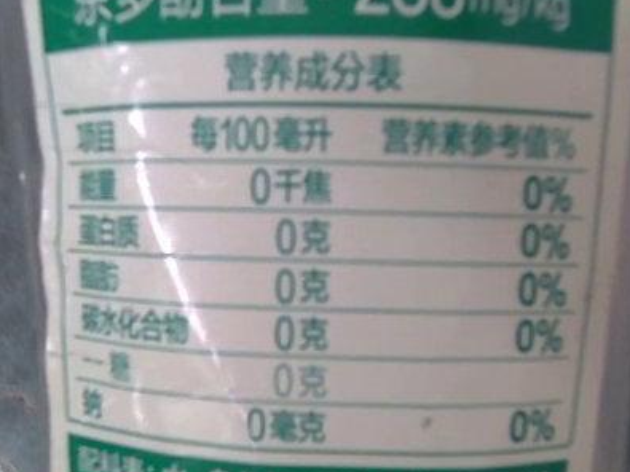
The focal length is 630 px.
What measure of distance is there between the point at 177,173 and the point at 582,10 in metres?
0.037

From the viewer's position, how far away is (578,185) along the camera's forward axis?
5.4 centimetres

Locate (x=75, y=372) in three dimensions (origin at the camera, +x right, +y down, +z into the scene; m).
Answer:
(-0.021, 0.012, 0.055)

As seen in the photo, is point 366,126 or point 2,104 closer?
point 366,126

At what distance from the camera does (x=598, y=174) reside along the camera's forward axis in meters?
0.055

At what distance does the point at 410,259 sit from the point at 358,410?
0.043 ft

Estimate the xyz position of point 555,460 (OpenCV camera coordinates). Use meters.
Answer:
(0.021, 0.020, 0.053)

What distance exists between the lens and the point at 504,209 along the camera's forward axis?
2.04 inches

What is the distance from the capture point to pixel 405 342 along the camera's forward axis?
0.050m

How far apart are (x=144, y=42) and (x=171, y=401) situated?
29 mm

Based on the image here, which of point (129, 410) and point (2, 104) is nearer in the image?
point (129, 410)

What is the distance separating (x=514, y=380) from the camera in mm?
52

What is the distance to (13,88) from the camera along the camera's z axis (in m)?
0.291

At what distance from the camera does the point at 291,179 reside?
5.0cm

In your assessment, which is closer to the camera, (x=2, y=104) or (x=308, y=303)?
(x=308, y=303)

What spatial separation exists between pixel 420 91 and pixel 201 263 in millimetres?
22

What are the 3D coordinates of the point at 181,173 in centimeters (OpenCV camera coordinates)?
(-1.1, -0.5, 5.1)

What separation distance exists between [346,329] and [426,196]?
1.2 cm

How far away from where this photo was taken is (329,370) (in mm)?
50

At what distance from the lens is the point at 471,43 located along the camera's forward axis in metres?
0.051

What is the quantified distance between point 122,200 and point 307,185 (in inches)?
0.62
